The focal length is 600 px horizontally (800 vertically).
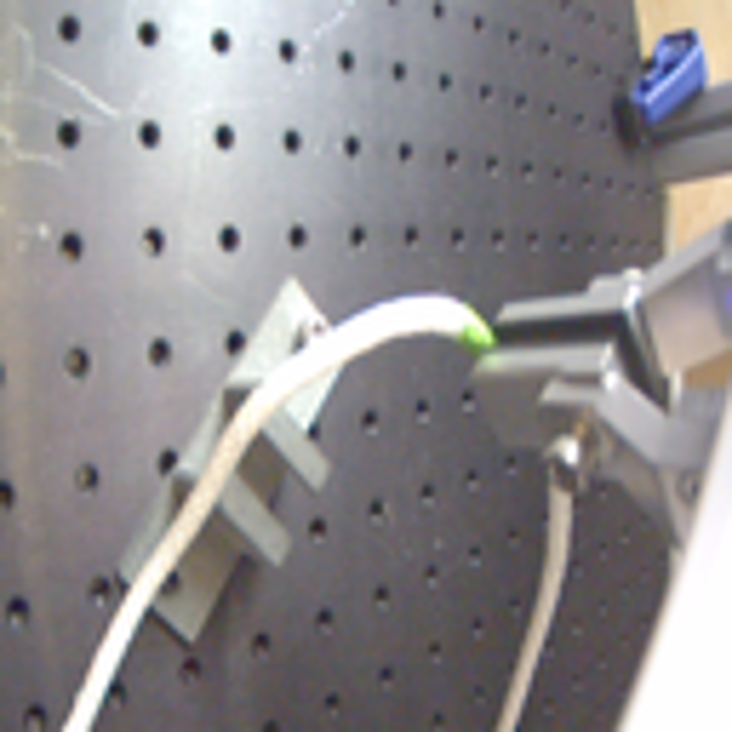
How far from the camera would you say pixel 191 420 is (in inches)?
6.94

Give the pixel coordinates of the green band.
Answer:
(477, 340)

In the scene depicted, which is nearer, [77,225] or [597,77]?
[77,225]

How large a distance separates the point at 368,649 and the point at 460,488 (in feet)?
0.21

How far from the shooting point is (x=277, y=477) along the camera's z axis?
187 mm

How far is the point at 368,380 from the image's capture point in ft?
0.71

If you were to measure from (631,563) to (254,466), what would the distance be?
10.05 inches

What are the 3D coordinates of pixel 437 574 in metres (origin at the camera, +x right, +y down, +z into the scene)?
(0.027, 0.062, 0.238)

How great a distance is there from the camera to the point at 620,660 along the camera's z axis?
0.33m

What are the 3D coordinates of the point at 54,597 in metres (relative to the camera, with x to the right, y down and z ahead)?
(-0.090, 0.048, 0.150)

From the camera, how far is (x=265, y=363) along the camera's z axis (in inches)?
7.44

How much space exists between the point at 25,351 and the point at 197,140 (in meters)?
0.07

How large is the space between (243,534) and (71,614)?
2.16 inches

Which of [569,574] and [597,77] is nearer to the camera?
[569,574]

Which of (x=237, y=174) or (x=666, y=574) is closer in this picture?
(x=237, y=174)

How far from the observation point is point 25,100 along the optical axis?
0.14 meters

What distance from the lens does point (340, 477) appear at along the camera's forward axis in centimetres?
20.9

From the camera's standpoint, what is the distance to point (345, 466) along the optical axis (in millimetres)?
211
